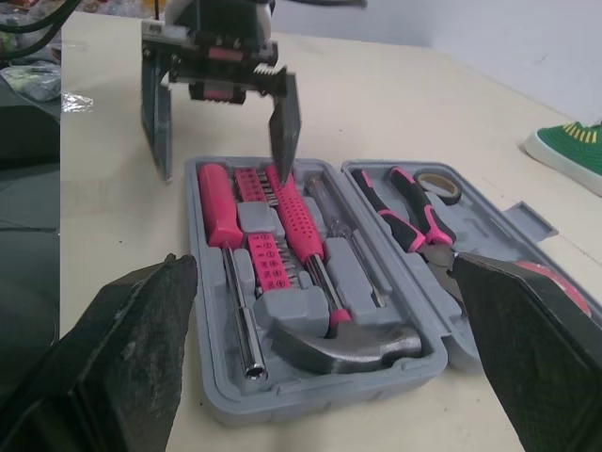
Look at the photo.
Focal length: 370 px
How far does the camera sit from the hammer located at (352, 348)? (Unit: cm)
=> Approx. 18.1 cm.
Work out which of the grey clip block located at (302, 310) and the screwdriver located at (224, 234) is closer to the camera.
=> The grey clip block.
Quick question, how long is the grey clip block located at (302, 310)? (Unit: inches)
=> Approx. 1.5 in.
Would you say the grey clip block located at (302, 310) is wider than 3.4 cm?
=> No.
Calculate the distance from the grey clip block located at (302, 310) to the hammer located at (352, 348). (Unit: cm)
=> Approx. 3.2 cm.
